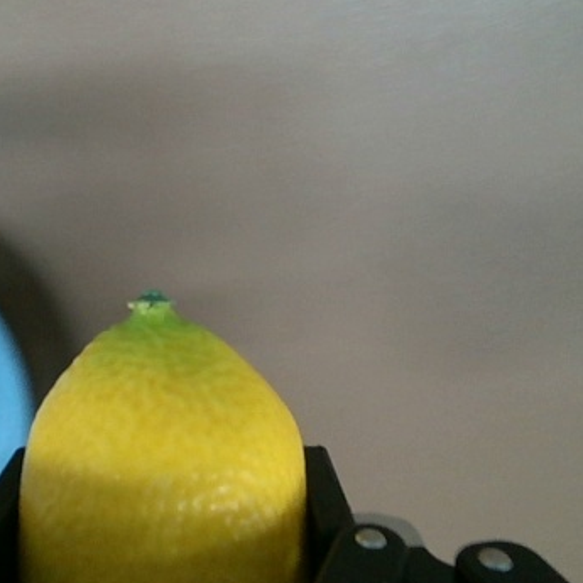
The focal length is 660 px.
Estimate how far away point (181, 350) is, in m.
0.140
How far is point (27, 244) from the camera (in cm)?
29.1
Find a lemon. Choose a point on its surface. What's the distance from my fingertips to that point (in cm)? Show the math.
Where the fingertips would meet: at (172, 470), depth ≈ 16.4 cm
Lemon: at (164, 484), depth ≈ 11.6 cm
Ahead = object depth − fingertip depth = 11.6 − 16.4 = -4.8 cm
Right of the fingertips ≈ 0.2 cm
Down from the fingertips ≈ -1.5 cm
Total distance = √(ahead² + right² + down²) = √((-4.8)² + 0.2² + (-1.5)²) = 5.0 cm
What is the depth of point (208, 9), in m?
0.262
